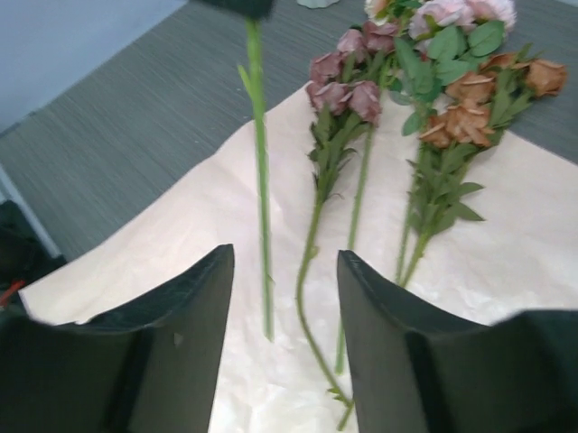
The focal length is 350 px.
<question>What distance separates point 150,54 from the camera?</question>
<answer>approx. 22.6 inches</answer>
<question>How much farther away does point 237,248 sit than point 519,367?</question>
<answer>approx. 13.8 inches</answer>
<question>distance from camera to point 86,185?</question>
<answer>approx. 18.5 inches</answer>
<question>Check whether the distance from the camera to point 373,194 is below 10 inches. True or false?</question>
<answer>false</answer>
